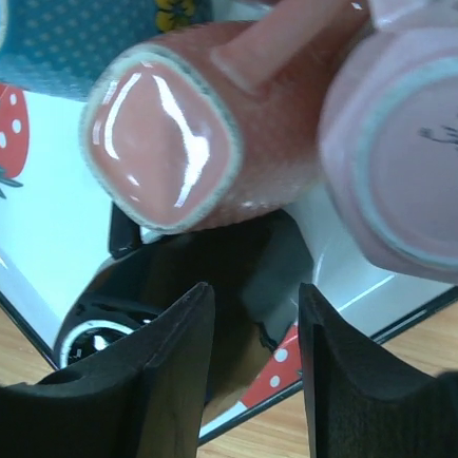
* **the tray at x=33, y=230 side relative to gripper (left/right):** left
* **approach-axis distance from the fingertips to the tray (inches):** 4.4
